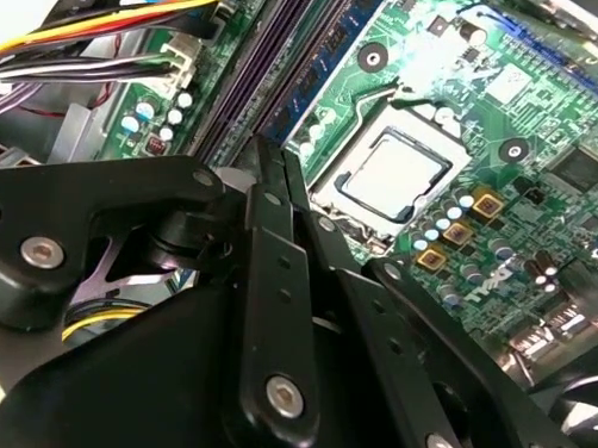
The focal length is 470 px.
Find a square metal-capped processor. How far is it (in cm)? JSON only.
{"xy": [402, 160], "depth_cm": 20.3}
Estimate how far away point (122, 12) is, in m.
0.14
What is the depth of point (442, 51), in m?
0.18
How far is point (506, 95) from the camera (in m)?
0.19
